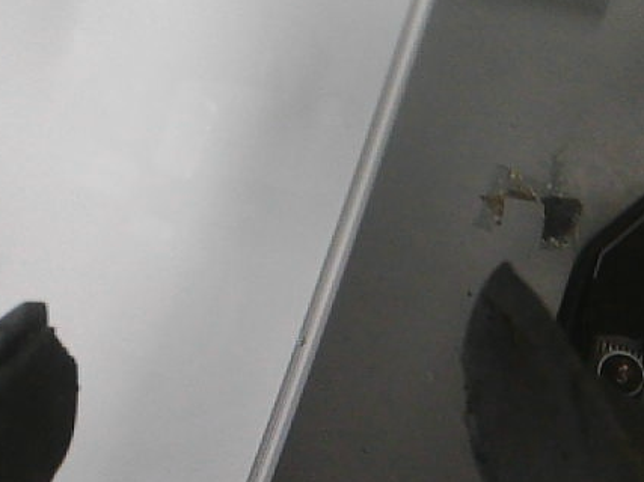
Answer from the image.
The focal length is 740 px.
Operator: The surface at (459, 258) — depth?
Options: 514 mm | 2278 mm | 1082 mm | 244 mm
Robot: 1082 mm
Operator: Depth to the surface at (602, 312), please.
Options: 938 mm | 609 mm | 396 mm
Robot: 938 mm
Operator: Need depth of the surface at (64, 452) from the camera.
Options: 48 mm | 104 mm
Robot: 104 mm
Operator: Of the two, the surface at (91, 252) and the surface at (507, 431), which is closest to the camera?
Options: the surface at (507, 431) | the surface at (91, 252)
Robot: the surface at (507, 431)
